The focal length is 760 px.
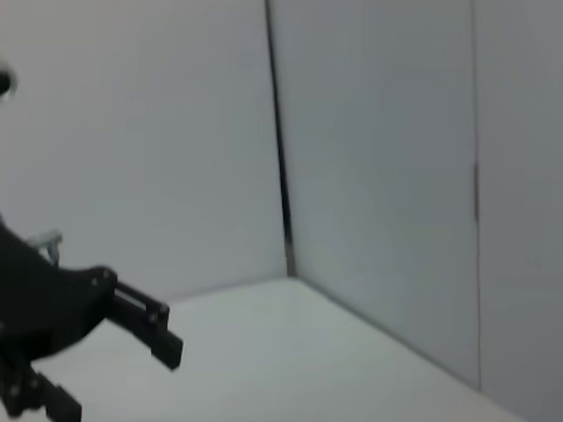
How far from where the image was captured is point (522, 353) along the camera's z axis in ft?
1.954

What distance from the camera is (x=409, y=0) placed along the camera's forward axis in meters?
0.643

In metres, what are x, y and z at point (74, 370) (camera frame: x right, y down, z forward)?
(-0.207, 0.161, 0.756)

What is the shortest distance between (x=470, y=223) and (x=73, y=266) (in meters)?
0.484

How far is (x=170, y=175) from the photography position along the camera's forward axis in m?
0.917

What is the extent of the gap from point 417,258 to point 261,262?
0.324 m

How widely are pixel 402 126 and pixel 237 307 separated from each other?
12.89 inches

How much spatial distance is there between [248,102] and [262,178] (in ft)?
0.320

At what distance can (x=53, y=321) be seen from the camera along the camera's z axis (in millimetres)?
382

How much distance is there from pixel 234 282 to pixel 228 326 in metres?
0.142

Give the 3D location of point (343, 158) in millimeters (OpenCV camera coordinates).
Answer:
(65, -56, 813)

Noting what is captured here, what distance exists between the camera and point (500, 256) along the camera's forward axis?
1.954ft

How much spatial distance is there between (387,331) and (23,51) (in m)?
0.487

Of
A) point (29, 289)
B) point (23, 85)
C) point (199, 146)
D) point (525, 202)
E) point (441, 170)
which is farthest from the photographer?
point (199, 146)

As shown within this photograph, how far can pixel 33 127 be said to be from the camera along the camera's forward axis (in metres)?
0.839

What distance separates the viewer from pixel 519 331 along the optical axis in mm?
594

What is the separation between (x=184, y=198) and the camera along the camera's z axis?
0.932m

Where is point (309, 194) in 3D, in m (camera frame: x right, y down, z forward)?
(0.033, -0.020, 0.917)

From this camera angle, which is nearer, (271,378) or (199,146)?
(271,378)

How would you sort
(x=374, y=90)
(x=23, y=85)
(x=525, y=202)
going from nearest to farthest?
(x=525, y=202) → (x=374, y=90) → (x=23, y=85)

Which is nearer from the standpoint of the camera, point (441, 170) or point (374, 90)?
point (441, 170)

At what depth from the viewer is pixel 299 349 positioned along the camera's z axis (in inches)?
30.38

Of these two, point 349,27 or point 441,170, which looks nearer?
point 441,170
